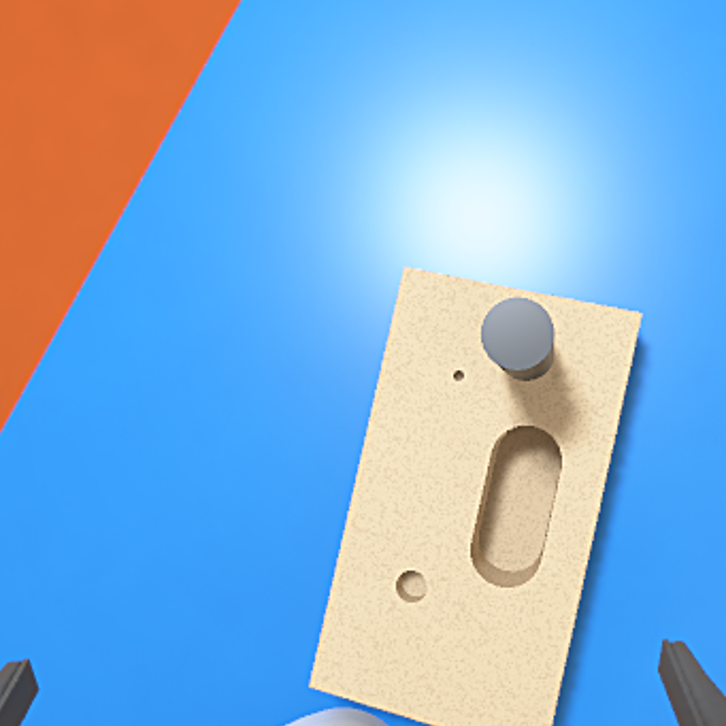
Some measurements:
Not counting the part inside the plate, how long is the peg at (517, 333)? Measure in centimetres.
7

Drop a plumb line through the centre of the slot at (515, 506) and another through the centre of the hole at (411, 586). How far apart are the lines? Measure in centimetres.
5

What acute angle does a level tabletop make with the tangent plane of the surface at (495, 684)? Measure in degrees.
0

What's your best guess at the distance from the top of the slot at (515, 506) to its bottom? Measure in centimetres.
3

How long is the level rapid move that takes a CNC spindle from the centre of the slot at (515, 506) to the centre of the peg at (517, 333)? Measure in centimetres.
6

